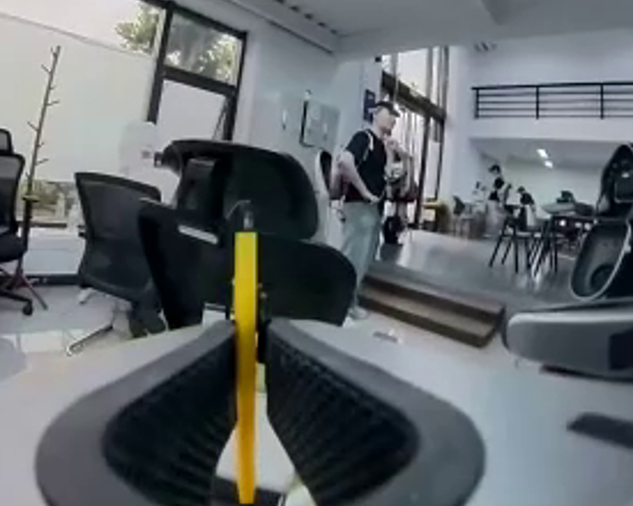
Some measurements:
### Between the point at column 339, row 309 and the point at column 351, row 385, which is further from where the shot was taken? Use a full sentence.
Looking at the point at column 351, row 385 and the point at column 339, row 309, the one further back is the point at column 339, row 309.

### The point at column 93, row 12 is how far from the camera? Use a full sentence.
The point at column 93, row 12 has a depth from the camera of 7 ft.

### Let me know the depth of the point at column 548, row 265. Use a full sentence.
From the viewpoint of this photo, the point at column 548, row 265 is 15 ft away.

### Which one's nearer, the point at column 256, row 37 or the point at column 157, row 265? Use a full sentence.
Between the point at column 256, row 37 and the point at column 157, row 265, the lens is nearest to the point at column 157, row 265.

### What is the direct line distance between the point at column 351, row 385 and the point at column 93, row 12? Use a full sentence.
Measured point to point, the point at column 351, row 385 and the point at column 93, row 12 are 11 ft apart.

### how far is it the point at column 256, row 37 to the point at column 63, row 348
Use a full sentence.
The point at column 63, row 348 lies at a distance from the point at column 256, row 37 of about 11 ft.

